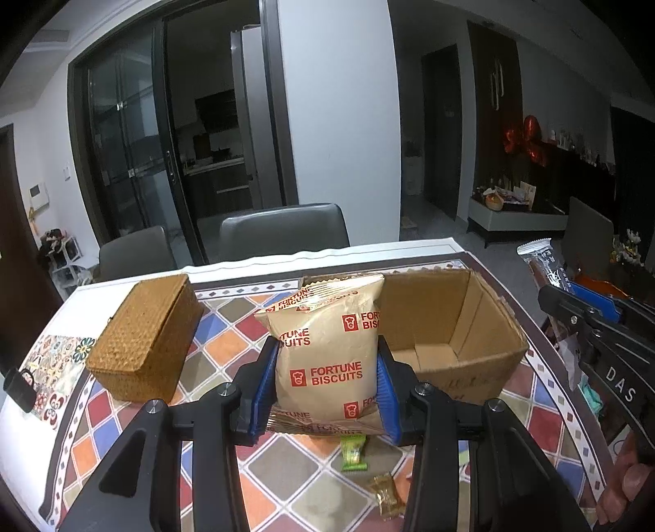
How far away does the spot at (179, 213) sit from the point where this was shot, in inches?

54.8 in

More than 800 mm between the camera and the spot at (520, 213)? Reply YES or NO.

YES

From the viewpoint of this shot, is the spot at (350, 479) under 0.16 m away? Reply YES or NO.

NO

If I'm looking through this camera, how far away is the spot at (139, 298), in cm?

40.6 cm

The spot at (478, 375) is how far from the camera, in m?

0.187 m

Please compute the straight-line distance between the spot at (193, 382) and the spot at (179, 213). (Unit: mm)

1394 mm

